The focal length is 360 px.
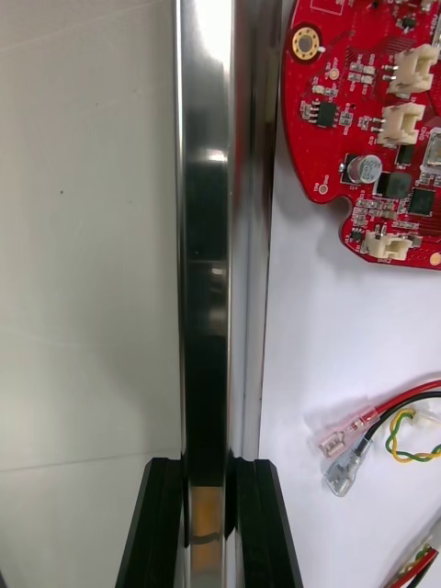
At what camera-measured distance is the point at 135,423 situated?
0.409 ft

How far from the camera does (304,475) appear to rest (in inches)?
5.06

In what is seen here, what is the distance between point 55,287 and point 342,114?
9.5cm

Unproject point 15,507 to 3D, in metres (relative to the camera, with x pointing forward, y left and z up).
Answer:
(0.135, 0.074, -0.081)

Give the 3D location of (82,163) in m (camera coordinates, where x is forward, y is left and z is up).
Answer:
(0.101, 0.037, 0.037)

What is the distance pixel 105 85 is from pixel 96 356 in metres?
0.079

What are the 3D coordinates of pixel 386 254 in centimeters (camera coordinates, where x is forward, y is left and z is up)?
(10.5, -5.1, 1.1)

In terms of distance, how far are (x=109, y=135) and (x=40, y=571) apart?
0.167 meters

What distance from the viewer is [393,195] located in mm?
101

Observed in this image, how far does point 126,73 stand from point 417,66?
2.92 inches

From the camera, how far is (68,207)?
0.105m

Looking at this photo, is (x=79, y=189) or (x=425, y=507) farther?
(x=425, y=507)

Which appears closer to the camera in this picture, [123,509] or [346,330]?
[346,330]

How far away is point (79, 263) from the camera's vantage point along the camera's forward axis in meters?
0.109

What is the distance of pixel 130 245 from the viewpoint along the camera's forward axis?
0.108 m

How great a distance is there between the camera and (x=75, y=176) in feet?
0.335

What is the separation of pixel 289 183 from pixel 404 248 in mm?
39

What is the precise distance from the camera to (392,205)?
10.2 cm

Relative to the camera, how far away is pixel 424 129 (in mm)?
96

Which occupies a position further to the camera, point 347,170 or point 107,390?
point 107,390
